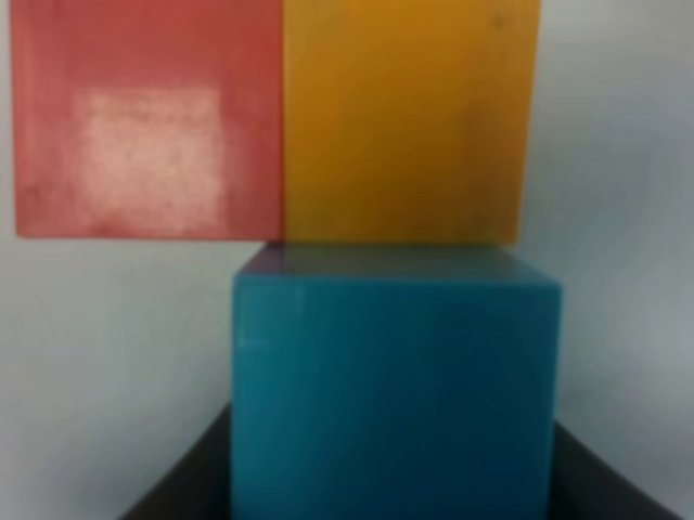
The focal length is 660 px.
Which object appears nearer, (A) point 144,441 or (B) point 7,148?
(A) point 144,441

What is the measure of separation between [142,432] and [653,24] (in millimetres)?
135

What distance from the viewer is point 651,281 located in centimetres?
16.1

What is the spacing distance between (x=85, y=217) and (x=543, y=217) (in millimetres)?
99

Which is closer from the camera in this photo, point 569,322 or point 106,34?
point 106,34

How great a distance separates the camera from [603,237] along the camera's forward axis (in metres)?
0.158

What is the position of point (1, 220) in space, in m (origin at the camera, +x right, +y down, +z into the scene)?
(-0.074, -0.009, 0.142)

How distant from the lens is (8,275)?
14.5cm

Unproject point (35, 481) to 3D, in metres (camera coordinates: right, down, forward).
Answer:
(-0.072, 0.051, 0.154)

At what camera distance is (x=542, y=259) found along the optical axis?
157 mm

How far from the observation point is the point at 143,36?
115 millimetres

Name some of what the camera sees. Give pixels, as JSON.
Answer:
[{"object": "teal-blue cube", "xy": [396, 386]}]

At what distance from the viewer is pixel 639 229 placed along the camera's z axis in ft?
0.518

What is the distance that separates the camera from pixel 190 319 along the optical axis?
0.495 ft

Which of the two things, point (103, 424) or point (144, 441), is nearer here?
point (144, 441)

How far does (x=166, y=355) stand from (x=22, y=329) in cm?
3.1

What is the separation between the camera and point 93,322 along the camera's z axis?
14.9 centimetres

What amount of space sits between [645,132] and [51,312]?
0.460ft
